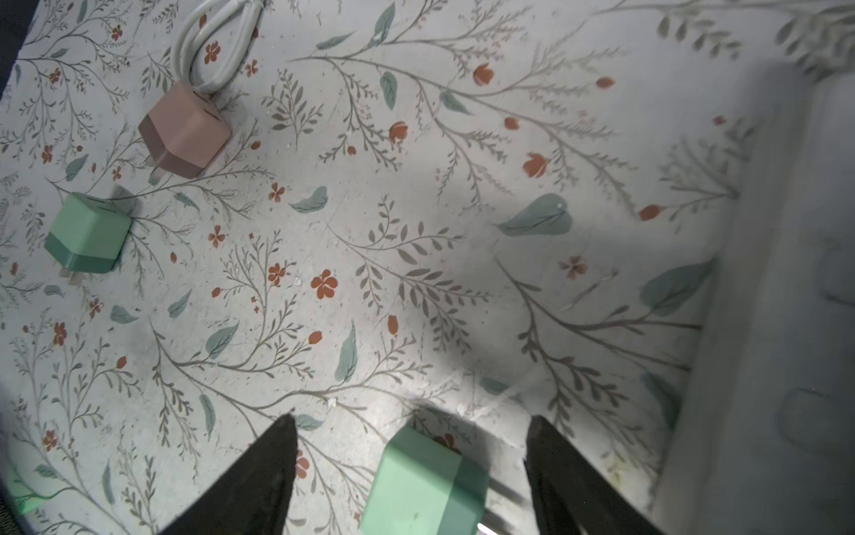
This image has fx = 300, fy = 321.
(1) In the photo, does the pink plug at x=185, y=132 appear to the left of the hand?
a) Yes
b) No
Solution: a
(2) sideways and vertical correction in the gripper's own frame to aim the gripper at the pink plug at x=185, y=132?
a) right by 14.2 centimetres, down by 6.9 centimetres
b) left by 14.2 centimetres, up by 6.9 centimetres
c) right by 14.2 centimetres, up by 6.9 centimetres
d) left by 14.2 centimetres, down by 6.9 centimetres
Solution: b
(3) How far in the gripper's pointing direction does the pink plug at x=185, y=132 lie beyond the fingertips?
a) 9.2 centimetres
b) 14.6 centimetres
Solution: b
